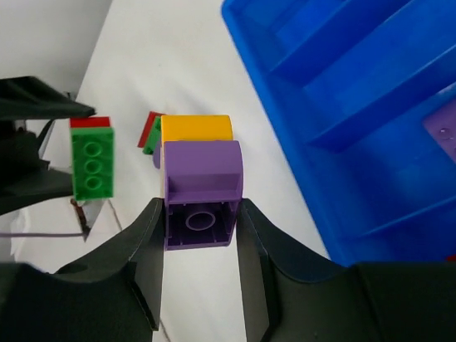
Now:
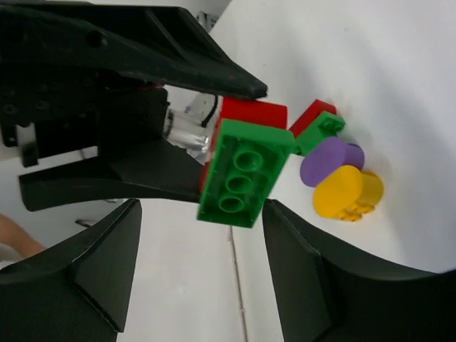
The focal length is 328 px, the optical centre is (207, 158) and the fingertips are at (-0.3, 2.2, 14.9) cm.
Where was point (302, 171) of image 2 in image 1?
[154, 161]
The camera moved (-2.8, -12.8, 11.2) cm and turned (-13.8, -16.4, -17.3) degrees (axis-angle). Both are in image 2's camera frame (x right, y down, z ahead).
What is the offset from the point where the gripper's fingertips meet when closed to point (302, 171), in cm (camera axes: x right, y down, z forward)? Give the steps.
Match in image 1: (154, 161)
Lens distortion: small
Without the rotation = (154, 161) rotated by (13.8, 16.4, 17.3) degrees = (261, 79)
Disparity in y = 79 - 171 = -92 px
Pixels from centre = 79 - 158 = -79 px
Depth = (focal length * move down - pixels from centre * move ahead) / disparity = (328 * (-12.8) - (-79) * 11.2) / (-92) = (-4198.4 - (-884.8)) / (-92) = -3313.6 / (-92) = 36.0 cm
Right of the camera = (x - centre x) * depth / focal length = (302 - 207) * 36.0 / 328 = 10.4 cm
Down from the camera = (y - centre y) * depth / focal length = (171 - 158) * 36.0 / 328 = 1.4 cm
Offset = (right, down, depth) - fingertips = (10.4, 1.4, 36.0) - (-0.3, 2.2, 14.9) = (10.7, -0.8, 21.1) cm
Would the fingertips close on that exact spot? no
